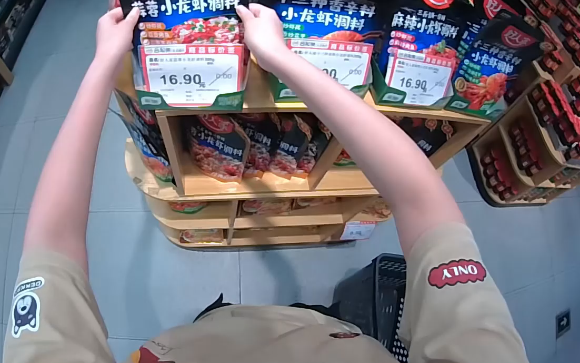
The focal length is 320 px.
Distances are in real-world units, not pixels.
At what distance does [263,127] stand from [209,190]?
9.53 inches

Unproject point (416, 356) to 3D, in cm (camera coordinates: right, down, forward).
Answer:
(11.2, 13.6, 22.3)

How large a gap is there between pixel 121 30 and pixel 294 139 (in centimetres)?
45.0

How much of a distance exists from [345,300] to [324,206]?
0.638 metres

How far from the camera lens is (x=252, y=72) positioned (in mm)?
526

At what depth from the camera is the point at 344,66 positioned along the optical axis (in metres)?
0.498

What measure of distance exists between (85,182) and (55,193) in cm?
4.4

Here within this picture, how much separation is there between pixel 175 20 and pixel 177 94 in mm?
116

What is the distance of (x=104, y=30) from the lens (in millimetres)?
341

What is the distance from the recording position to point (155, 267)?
132.6 cm

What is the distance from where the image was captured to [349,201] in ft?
4.045

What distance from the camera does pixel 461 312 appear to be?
0.204 meters

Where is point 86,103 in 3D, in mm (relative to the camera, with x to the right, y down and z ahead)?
(-219, -92, 299)

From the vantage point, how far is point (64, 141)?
27.7 centimetres

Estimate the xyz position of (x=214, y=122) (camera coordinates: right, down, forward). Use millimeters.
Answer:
(-155, -124, 658)

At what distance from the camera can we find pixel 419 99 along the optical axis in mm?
567

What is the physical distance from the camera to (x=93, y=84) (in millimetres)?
309

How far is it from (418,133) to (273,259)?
909 mm
